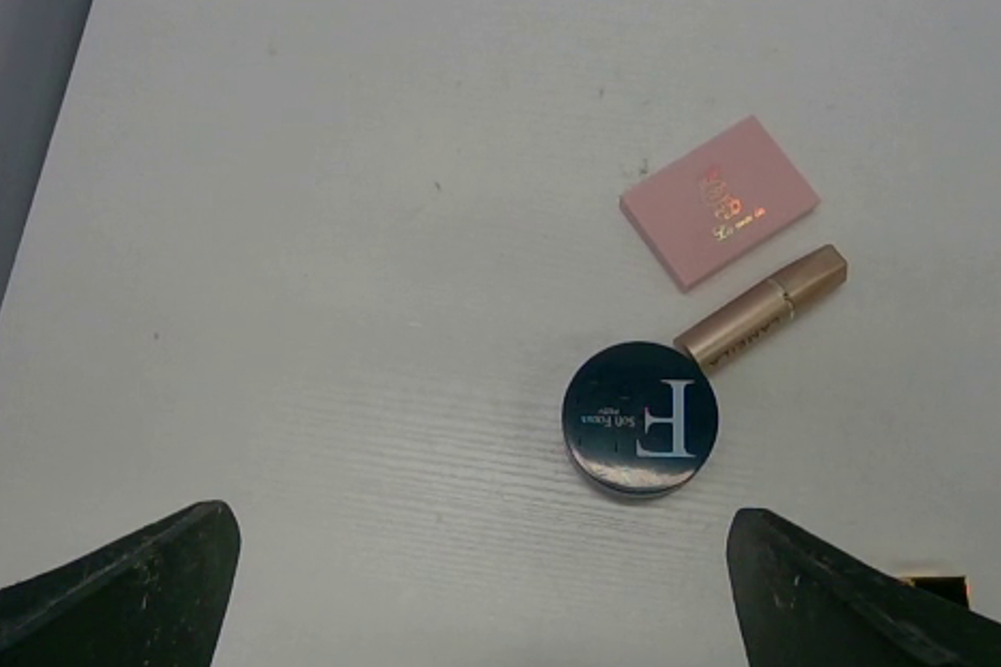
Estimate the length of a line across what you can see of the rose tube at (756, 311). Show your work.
Physical span: about 7.7 cm
Opposite edges: (691, 354), (842, 256)
Span in the image = sqrt((842 - 691)^2 + (354 - 256)^2) = 180 px
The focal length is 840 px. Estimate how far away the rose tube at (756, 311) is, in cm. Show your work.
Depth = focal length * physical span / span in the image = 840 * 7.7 / 180 = 35.9 cm
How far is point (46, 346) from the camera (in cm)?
38.6
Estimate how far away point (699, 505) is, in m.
0.354
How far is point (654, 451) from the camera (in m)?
0.335
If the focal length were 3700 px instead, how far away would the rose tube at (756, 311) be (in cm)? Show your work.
Depth = focal length * physical span / span in the image = 3700 * 7.7 / 180 = 158.3 cm
